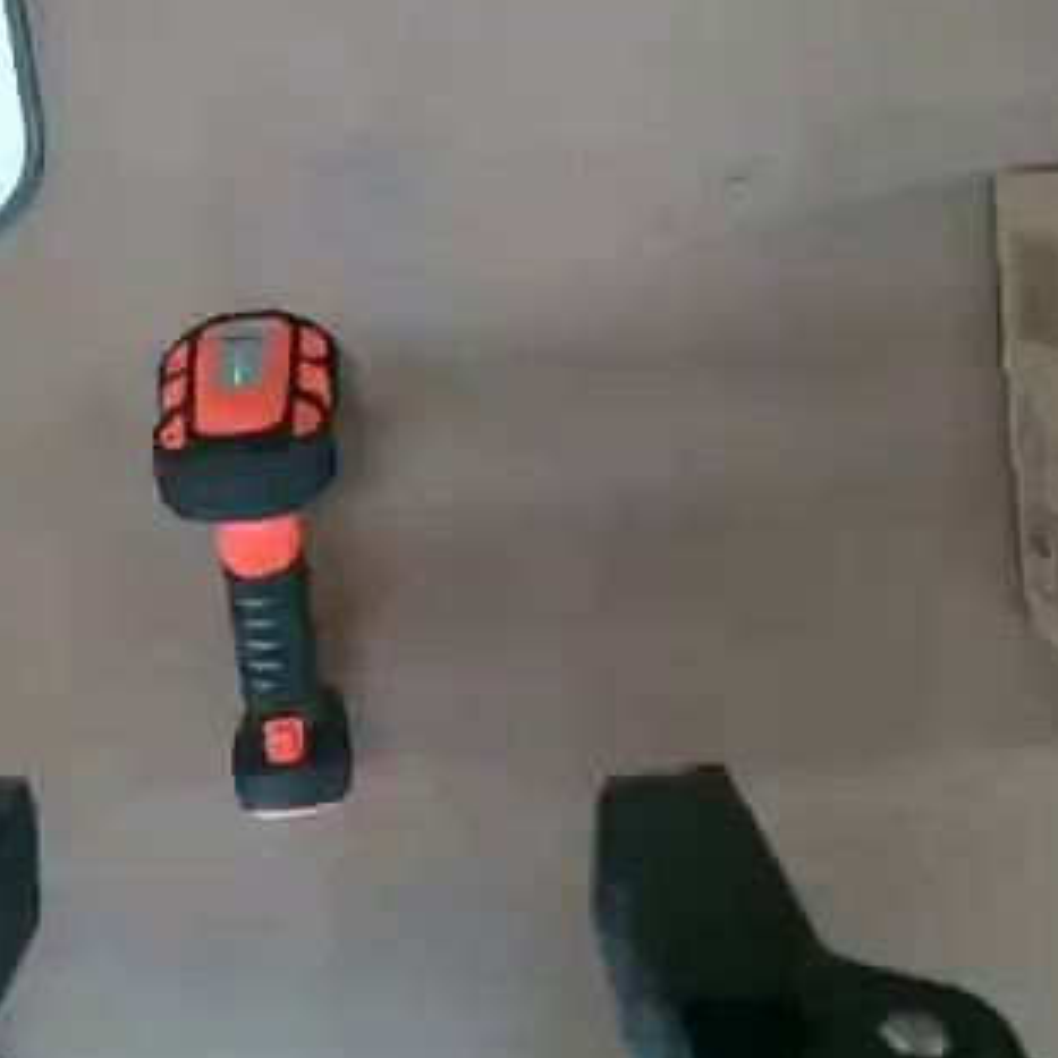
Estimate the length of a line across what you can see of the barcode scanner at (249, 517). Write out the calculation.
True size ≈ 20.5 cm
Endpoints: (243, 315), (260, 815)
Apparent size = √((260 − 243)² + (815 − 315)²) = 500 px
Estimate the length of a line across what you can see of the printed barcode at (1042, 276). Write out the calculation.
True size ≈ 4.2 cm
Endpoints: (1040, 235), (1047, 343)
Apparent size = √((1047 − 1040)² + (343 − 235)²) = 108 px
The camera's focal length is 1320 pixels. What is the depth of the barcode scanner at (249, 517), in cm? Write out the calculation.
Depth = focal length × true size ÷ apparent size = 1320 × 20.5 ÷ 500 = 54.1 cm
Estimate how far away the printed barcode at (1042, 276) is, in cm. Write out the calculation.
Depth = focal length × true size ÷ apparent size = 1320 × 4.2 ÷ 108 = 51.3 cm
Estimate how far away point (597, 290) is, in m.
0.556
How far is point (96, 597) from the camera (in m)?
0.585
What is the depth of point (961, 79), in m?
0.538
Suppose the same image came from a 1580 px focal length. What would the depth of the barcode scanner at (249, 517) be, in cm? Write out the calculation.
Depth = focal length × true size ÷ apparent size = 1580 × 20.5 ÷ 500 = 64.8 cm
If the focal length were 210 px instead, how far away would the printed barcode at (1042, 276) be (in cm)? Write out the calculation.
Depth = focal length × true size ÷ apparent size = 210 × 4.2 ÷ 108 = 8.2 cm
